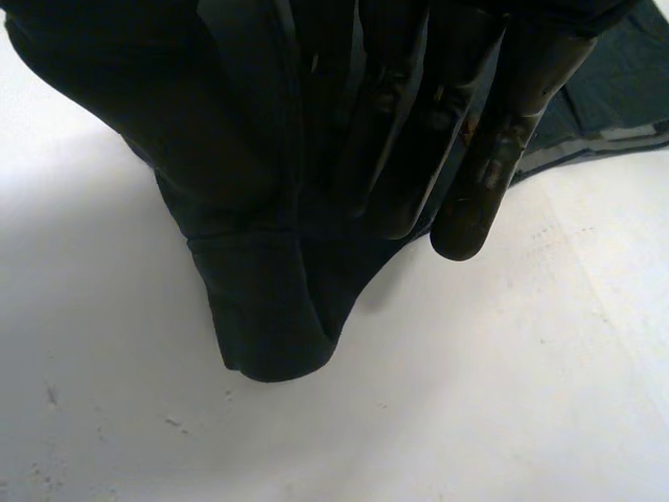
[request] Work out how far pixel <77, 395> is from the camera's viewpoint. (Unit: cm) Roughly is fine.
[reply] 11
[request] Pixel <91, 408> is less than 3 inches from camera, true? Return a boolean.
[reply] False
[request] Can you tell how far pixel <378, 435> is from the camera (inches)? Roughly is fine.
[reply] 5
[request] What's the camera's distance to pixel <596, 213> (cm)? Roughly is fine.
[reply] 23
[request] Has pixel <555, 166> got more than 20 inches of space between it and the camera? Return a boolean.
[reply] False
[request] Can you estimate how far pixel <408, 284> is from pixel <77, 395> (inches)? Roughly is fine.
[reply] 4
